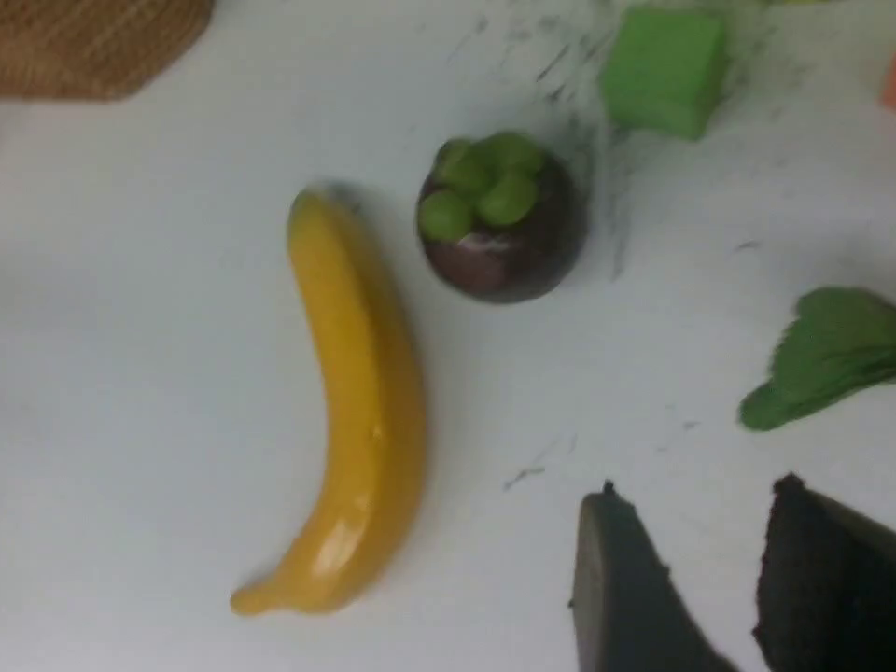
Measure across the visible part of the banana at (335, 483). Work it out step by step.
Physical size: about 15.0 cm
Opposite edges: (316, 612), (372, 248)
Size in the image = sqrt((372 - 316)^2 + (612 - 248)^2) = 368 px
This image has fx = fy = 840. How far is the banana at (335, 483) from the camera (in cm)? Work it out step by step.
Depth = focal length * physical size / size in the image = 840 * 15.0 / 368 = 34.2 cm
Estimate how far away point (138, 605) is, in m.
0.389
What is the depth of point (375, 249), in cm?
37.4
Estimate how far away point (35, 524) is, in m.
0.422
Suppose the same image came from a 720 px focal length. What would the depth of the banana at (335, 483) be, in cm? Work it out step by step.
Depth = focal length * physical size / size in the image = 720 * 15.0 / 368 = 29.3 cm
